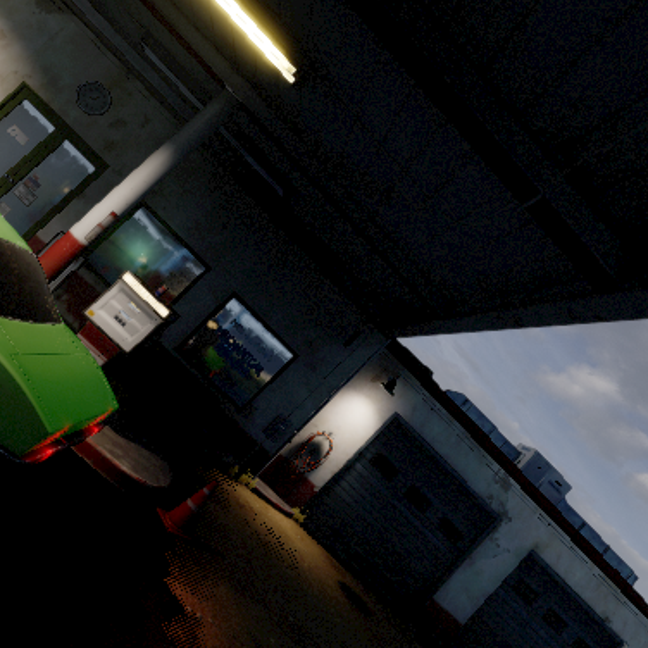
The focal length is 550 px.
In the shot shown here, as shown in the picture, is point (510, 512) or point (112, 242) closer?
point (112, 242)

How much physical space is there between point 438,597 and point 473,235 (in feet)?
31.8

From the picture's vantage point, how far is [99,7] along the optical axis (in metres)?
10.3

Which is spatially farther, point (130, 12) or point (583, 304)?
point (130, 12)

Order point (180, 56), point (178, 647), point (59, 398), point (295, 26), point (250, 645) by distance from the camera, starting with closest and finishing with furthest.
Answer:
point (59, 398)
point (178, 647)
point (295, 26)
point (250, 645)
point (180, 56)

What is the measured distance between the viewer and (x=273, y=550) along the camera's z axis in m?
8.57

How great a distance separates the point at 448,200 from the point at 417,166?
409mm

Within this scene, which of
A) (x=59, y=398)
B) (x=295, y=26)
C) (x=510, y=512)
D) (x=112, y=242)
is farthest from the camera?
(x=510, y=512)

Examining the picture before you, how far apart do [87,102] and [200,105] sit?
3.04 metres

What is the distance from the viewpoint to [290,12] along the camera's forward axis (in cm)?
483

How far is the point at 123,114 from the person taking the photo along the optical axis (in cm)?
1074

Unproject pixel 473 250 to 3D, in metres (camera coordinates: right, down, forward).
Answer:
(1.49, -0.69, 5.38)

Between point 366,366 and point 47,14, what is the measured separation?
28.2ft

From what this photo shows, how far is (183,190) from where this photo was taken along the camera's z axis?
10765 millimetres

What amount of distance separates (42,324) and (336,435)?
7903mm

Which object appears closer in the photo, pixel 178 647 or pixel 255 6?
pixel 178 647

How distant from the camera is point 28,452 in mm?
3702

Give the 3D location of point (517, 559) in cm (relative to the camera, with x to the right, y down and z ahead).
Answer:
(452, 547, 1194)

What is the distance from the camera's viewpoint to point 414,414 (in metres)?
11.9

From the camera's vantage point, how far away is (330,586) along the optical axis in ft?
31.0

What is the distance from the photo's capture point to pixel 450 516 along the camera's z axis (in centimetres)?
1201

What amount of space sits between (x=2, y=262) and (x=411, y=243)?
416cm

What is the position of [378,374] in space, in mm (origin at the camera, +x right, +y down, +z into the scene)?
(1238, 1156, 11842)
